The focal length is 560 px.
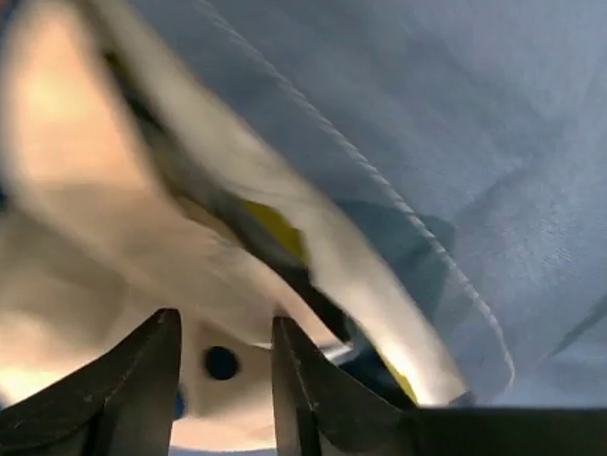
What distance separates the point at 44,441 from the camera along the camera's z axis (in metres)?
0.059

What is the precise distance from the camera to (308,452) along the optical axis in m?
0.067

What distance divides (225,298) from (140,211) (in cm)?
3.1

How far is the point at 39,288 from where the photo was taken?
0.131m

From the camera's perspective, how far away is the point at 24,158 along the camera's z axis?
0.384 ft

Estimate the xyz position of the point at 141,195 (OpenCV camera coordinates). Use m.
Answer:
(-0.037, -0.008, 0.127)

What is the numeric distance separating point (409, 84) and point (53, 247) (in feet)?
0.313

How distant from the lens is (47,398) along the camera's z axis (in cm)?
8.2

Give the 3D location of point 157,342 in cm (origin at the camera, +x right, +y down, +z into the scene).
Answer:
(-3.3, 2.5, 12.1)

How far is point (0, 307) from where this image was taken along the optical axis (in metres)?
0.129

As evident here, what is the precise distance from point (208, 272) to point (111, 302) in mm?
26

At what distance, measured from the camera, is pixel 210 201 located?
131 mm

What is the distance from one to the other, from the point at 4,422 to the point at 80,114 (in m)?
0.069

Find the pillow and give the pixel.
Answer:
(274, 227)

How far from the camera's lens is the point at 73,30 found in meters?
0.111
